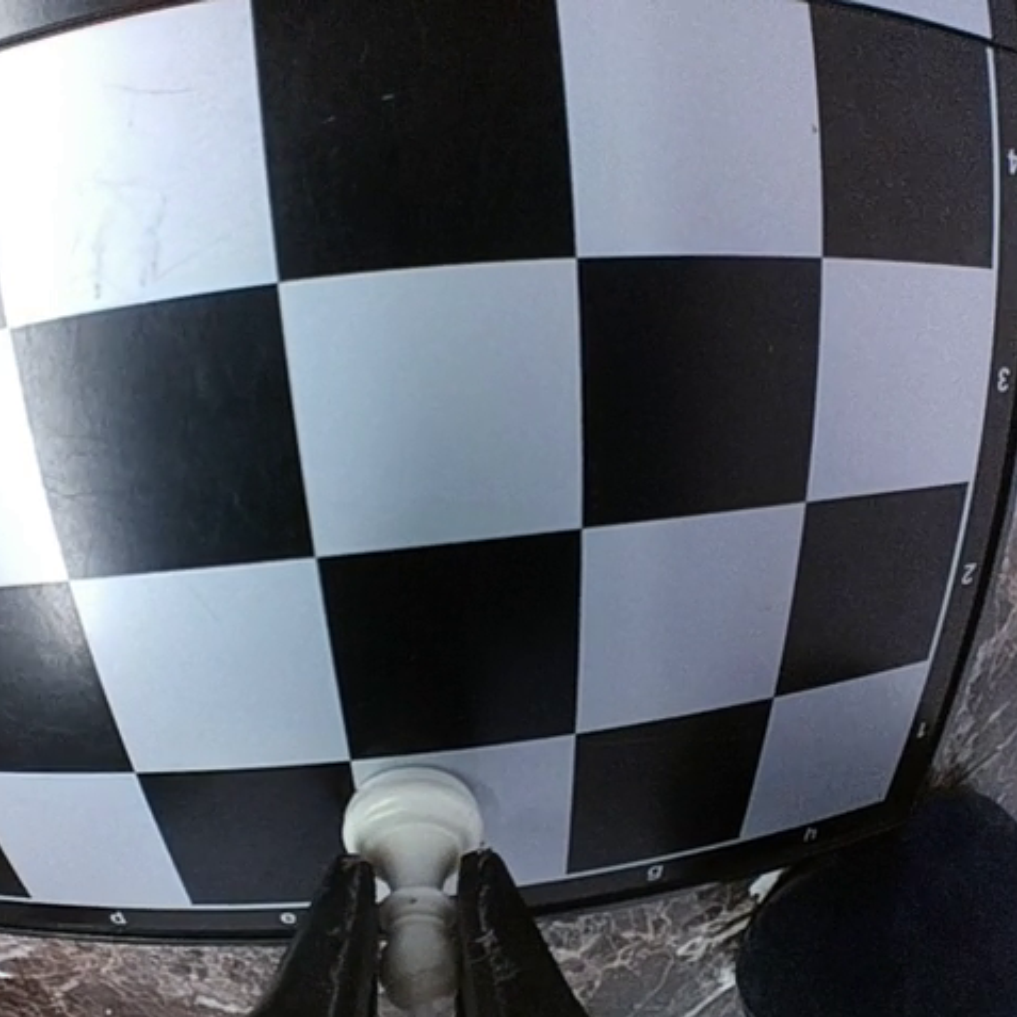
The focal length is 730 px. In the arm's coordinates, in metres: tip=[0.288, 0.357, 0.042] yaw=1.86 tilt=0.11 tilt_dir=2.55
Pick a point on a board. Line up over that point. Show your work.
Board: pixel (433, 406)
Going straight down, the gripper lands at: (410, 833)
Gap right in the picture ≈ 0.004 m
Gap up in the picture ≈ 0.065 m
Picture right, in the arm's axes = (cos(yaw), sin(yaw)) = (cos(1.86), sin(1.86)) = (-0.285, 0.958)
Picture up, in the arm's axes = (-sin(yaw), cos(yaw)) = (-0.958, -0.285)
Move = gap right × picture right + gap up × picture up = 0.004 × (-0.285, 0.958) + 0.065 × (-0.958, -0.285) = (-0.063, -0.015) m
Goal = tip + move = (0.288, 0.357) + (-0.063, -0.015) = (0.225, 0.342) m
Distance to move = √((-0.063)² + (-0.015)²) = 0.065 m
Lined up to begin with (within 0.02 m)? 0.065 ≥ 0.02, so no
